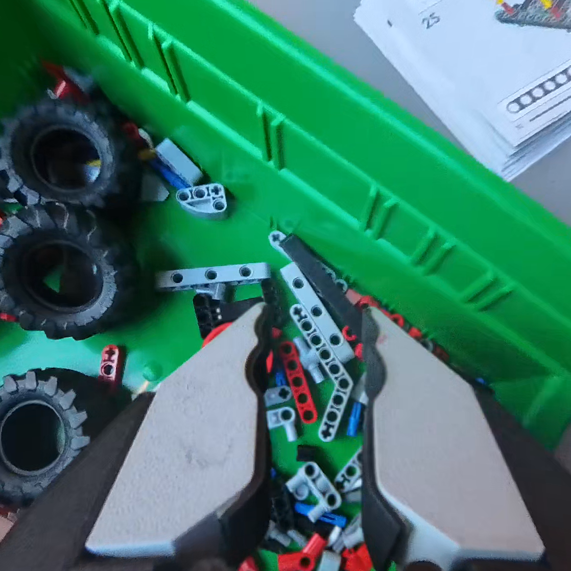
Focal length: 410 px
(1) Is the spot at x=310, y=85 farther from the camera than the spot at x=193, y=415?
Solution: Yes
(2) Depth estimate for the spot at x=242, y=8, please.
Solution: 12.8 centimetres
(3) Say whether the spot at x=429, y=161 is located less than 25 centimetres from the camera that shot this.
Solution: Yes
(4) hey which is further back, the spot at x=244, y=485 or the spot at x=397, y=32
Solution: The spot at x=397, y=32
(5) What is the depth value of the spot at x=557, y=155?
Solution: 22.5 centimetres
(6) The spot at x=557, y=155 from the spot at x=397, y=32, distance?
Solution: 11.1 centimetres
